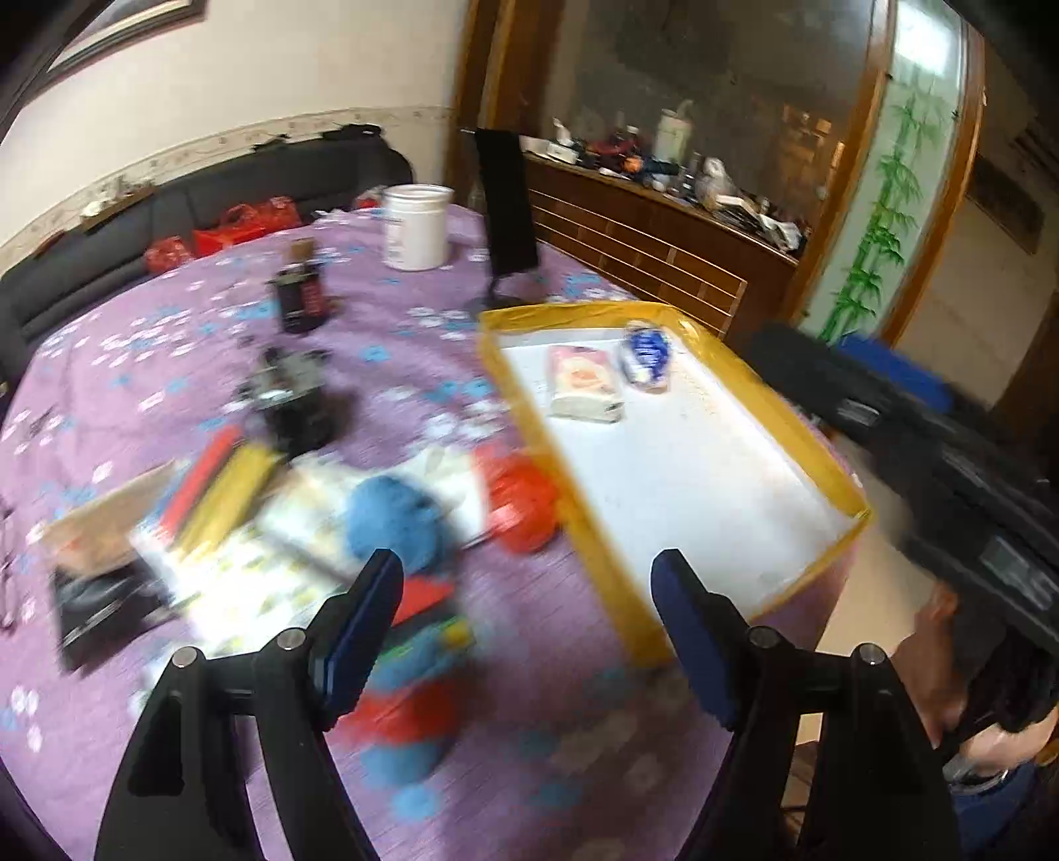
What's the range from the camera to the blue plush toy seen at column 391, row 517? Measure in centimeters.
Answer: Estimated at 17.5 centimeters.
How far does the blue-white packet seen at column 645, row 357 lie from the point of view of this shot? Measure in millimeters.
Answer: Depth: 361 millimeters.
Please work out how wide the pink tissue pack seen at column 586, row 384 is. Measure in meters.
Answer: About 0.054 meters.
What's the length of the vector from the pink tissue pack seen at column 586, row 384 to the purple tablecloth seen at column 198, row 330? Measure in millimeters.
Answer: Close to 435 millimeters.
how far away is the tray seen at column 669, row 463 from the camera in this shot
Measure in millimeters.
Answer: Around 306 millimeters.
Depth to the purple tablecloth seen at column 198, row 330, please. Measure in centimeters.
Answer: Its depth is about 34.1 centimeters.
